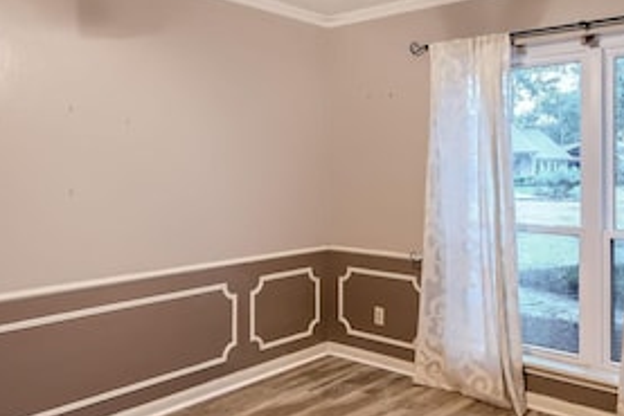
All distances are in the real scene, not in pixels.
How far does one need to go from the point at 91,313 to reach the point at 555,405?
253 cm

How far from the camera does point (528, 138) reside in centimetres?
340

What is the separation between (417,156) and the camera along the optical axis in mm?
3840

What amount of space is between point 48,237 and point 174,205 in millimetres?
700

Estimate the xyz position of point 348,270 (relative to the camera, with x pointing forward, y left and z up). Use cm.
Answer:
(429, -28, -42)

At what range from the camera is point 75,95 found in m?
2.97

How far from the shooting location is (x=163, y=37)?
3.30 metres

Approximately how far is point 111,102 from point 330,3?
1.61 metres

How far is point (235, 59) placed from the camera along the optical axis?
368 cm

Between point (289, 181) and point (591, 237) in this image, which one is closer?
point (591, 237)

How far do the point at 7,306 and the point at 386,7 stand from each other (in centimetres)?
279

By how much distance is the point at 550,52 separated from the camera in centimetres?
322

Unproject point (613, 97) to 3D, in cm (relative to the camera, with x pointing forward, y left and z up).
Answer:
(304, -163, 60)

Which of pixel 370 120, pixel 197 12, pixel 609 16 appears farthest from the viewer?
pixel 370 120

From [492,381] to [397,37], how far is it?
2.23m

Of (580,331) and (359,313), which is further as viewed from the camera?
(359,313)

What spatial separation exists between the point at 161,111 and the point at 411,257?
1.82 metres

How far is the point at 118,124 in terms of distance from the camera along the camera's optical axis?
3.15m

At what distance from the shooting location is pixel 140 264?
10.9 ft

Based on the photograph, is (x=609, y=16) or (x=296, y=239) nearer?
(x=609, y=16)

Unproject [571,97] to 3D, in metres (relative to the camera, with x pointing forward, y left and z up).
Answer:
(3.20, -1.47, 0.63)

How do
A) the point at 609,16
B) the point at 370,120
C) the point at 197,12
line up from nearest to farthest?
1. the point at 609,16
2. the point at 197,12
3. the point at 370,120

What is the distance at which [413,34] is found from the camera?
378 cm
